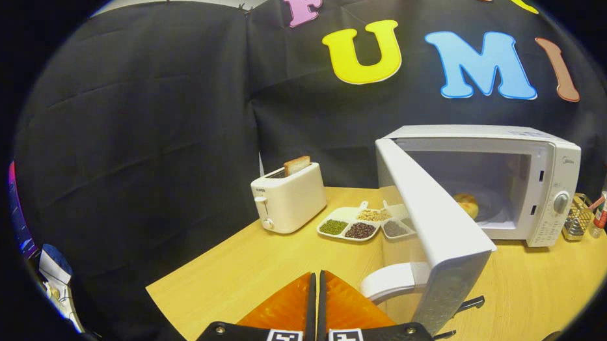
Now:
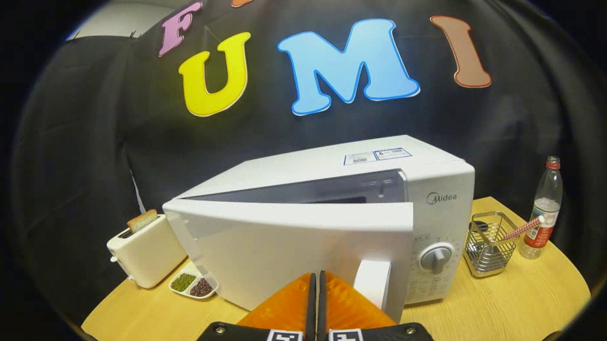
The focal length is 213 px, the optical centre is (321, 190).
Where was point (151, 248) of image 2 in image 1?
[301, 192]
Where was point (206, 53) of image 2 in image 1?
[352, 30]
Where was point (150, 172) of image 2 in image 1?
[282, 128]
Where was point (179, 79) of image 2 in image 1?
[324, 48]
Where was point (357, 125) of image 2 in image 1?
[492, 114]
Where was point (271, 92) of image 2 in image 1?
[419, 74]
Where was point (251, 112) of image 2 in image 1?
[399, 88]
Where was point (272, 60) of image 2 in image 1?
[418, 48]
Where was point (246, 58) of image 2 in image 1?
[397, 41]
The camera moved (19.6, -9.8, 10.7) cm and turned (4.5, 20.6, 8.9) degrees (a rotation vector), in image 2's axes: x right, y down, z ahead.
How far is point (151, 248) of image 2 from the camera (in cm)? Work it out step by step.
Match in image 1: (301, 192)
Lens distortion: too large to triangulate
Depth by eye ≈ 39.3 cm
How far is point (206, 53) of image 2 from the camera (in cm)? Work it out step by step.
Match in image 1: (352, 30)
Lens distortion: too large to triangulate
Depth by eye ≈ 50.4 cm
